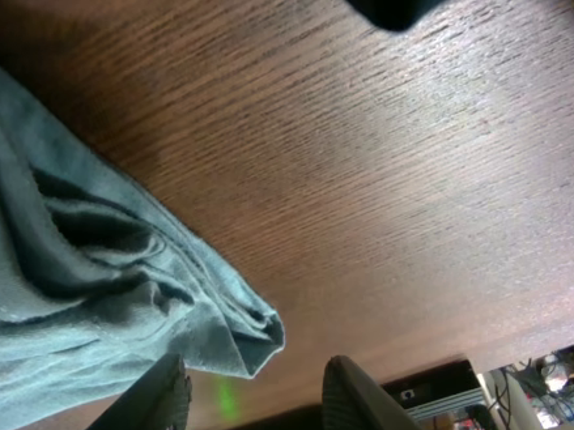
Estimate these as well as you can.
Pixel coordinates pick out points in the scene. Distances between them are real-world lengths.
The spot at (x=500, y=198) to the spot at (x=140, y=307), how far?
approximately 4.9 in
The spot at (x=154, y=303) to the spot at (x=190, y=289), how far?
approximately 0.5 in
The spot at (x=369, y=246) to the spot at (x=421, y=133), how far?
approximately 2.0 in
Can you tell how far the spot at (x=500, y=198) is from the camera?
approximately 6.0 in
Report the depth value at the spot at (x=190, y=289).
approximately 5.3 in
What's the camera depth reading for the spot at (x=369, y=246)?
approximately 6.2 in
Depth comparison between the spot at (x=140, y=307) and the spot at (x=117, y=361): which is farther?
the spot at (x=117, y=361)
What is the distance between the camera and the spot at (x=154, y=303)?
approximately 4.9 in
